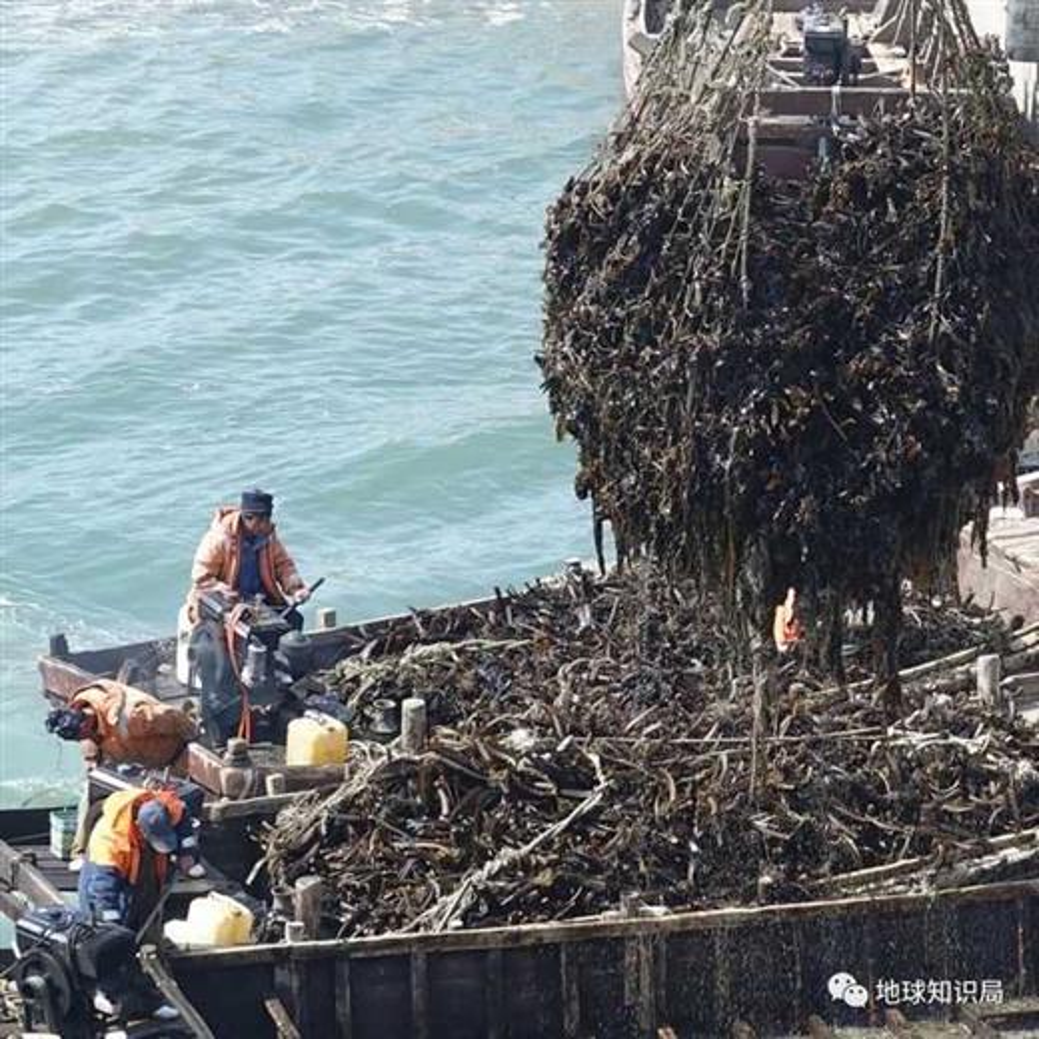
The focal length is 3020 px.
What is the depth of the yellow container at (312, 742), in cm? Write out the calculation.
Opposite edges: (286, 739), (348, 739)
True size: about 36.0 cm
Apparent size = 348 - 286 = 62 px
Depth = focal length * true size / apparent size = 3020 * 36.0 / 62 = 1753.5 cm
